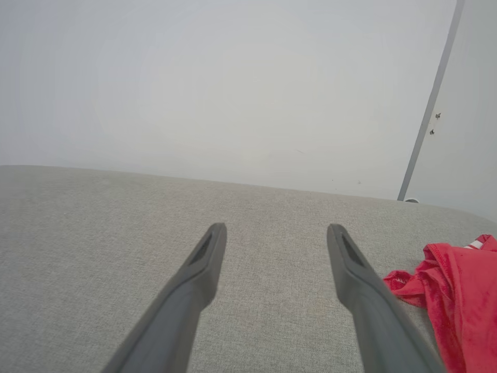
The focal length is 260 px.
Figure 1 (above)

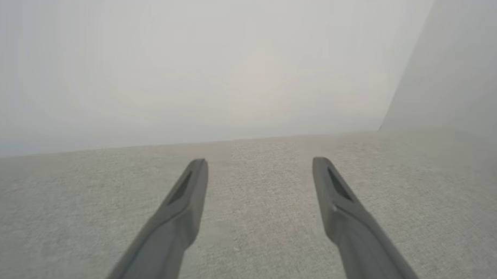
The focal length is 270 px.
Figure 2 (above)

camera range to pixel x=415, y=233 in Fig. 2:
23.3 cm.
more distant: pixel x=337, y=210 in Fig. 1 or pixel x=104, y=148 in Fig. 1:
Pixel x=104, y=148 in Fig. 1.
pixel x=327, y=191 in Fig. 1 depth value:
63.5 cm.
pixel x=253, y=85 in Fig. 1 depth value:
57.0 cm.
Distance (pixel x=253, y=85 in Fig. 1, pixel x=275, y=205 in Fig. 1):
31.3 cm.
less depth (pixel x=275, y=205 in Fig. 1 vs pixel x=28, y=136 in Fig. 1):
Pixel x=275, y=205 in Fig. 1.
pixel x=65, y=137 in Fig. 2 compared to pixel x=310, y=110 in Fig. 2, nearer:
Pixel x=65, y=137 in Fig. 2.
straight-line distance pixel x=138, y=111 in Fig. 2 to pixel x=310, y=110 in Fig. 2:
36.6 cm.
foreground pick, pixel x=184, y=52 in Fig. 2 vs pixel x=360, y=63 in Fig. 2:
Pixel x=184, y=52 in Fig. 2.
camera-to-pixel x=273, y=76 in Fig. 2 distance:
53.0 cm.
